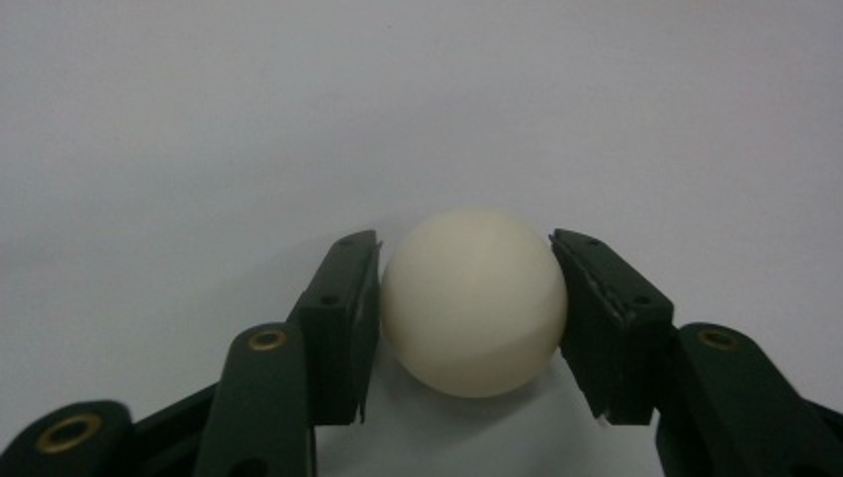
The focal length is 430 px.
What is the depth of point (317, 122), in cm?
14.1
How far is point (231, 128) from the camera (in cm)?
13.6
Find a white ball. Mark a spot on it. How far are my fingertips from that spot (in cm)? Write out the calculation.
Where the fingertips would meet: pixel (458, 267), depth: about 11.4 cm
White ball: pixel (472, 287), depth: about 7.5 cm
Ahead = object depth - fingertip depth = 7.5 - 11.4 = -3.9 cm
Right of the fingertips: about -0.1 cm
Down from the fingertips: about 0.1 cm
Distance = sqrt(ahead^2 + right^2 + down^2) = sqrt((-3.9)^2 + (-0.1)^2 + 0.1^2) = 3.9 cm
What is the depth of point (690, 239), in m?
0.136
